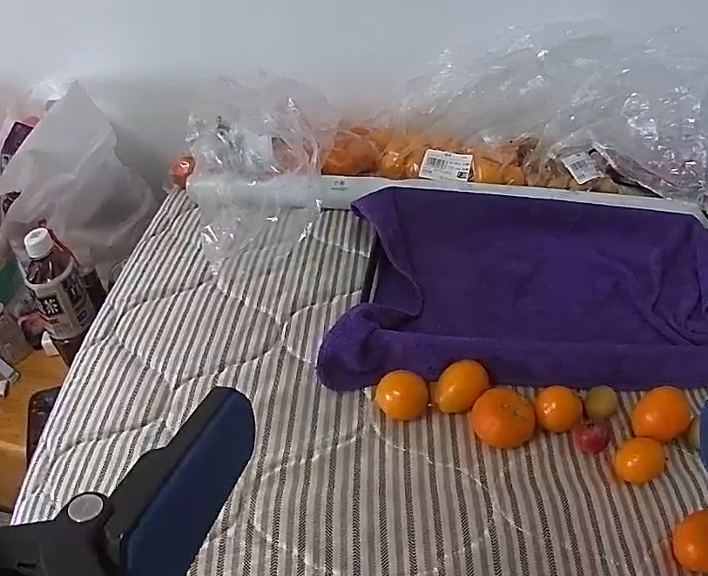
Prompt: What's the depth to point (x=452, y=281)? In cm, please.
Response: approximately 46.3 centimetres

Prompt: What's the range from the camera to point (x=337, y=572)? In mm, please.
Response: approximately 279 millimetres

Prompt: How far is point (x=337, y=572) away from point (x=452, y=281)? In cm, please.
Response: approximately 26.9 centimetres

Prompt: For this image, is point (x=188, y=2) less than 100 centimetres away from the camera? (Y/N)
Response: Y

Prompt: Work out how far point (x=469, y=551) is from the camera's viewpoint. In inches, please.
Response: approximately 11.1 inches

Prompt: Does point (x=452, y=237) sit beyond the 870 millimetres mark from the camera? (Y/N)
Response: N

